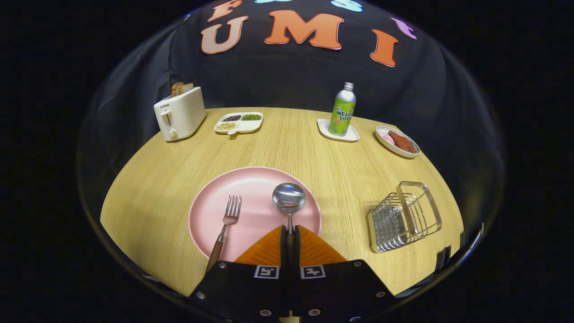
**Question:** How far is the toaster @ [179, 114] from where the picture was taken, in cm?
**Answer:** Looks like 31.3 cm.

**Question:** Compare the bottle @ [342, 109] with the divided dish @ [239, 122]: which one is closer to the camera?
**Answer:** The bottle, it seems.

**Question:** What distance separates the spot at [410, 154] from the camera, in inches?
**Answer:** About 14.3 in.

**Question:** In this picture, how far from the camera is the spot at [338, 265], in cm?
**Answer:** Somewhere near 6.4 cm.

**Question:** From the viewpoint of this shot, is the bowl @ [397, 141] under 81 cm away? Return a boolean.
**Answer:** true

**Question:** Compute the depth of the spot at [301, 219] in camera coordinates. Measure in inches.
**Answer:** The camera is 8.5 in from the spot at [301, 219].

